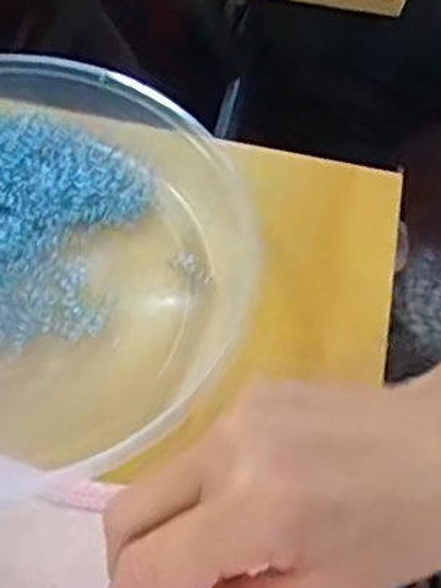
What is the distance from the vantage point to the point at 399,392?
0.283 m

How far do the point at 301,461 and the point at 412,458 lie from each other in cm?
3.5

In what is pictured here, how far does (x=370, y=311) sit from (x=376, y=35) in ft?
1.024

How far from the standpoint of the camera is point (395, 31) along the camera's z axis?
24.23 inches

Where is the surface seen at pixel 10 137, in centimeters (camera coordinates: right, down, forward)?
(-10.4, -7.8, 40.9)

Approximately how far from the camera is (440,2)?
1.978 feet

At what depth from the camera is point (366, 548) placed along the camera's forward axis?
0.818 ft

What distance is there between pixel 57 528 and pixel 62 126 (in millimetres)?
207

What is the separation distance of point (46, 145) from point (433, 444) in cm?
24.3

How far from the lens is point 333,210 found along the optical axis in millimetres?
420

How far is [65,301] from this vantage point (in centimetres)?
36.8

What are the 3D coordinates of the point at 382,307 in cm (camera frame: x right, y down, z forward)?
(7.1, 0.5, 38.7)

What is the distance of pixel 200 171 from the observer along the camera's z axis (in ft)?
1.307

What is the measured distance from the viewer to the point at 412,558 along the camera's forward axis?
0.255 meters

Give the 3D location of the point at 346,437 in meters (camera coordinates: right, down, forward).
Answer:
(0.037, 0.042, 0.258)

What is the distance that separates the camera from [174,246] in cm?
39.6
